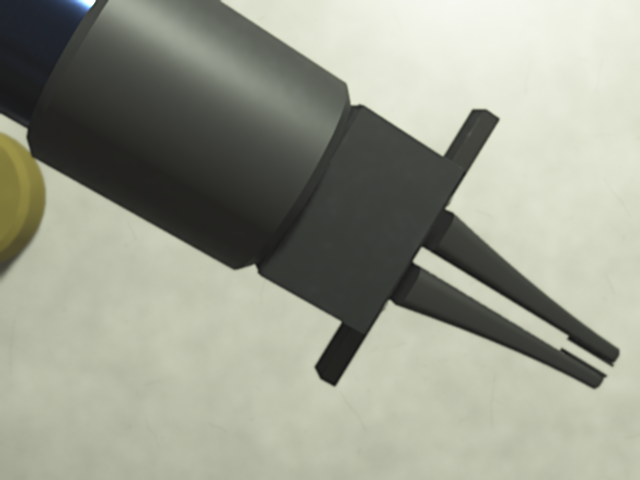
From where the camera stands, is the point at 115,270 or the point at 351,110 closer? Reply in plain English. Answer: In the depth comparison of the point at 115,270 and the point at 351,110, the closer one is the point at 351,110.
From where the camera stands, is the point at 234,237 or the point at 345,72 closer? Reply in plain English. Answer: In the depth comparison of the point at 234,237 and the point at 345,72, the closer one is the point at 234,237.
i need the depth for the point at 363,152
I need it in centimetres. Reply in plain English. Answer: Along the camera's viewing axis, the point at 363,152 is 20.2 centimeters out.
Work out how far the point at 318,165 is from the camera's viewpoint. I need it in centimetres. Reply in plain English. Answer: The point at 318,165 lies at roughly 19.2 centimeters from the camera.
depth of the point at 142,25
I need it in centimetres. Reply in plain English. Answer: The photo places the point at 142,25 at a depth of 18.1 centimeters.
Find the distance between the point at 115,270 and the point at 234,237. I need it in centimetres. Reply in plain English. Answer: The distance of the point at 115,270 from the point at 234,237 is about 29.7 centimeters.
